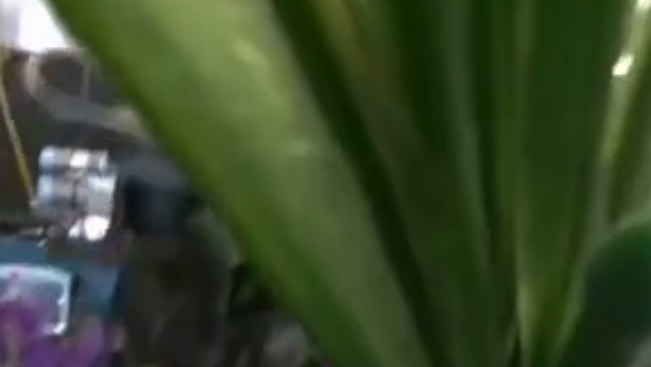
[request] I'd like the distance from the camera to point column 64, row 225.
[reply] about 302.0 centimeters
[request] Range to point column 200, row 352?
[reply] about 30.4 centimeters
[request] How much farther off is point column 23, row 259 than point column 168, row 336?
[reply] about 248.4 centimeters
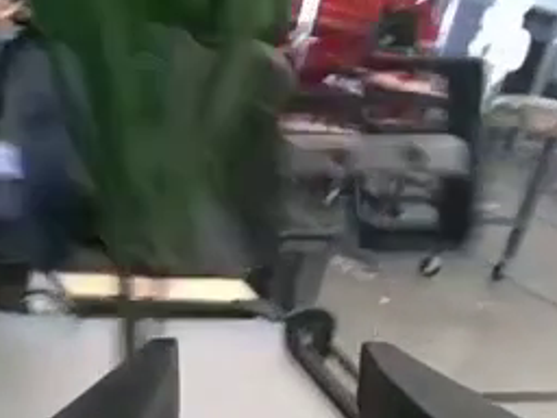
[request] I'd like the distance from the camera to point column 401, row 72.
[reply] about 20.6 centimeters
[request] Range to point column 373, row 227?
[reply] about 21.1 centimeters
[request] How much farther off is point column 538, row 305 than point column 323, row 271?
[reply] about 119.6 centimeters
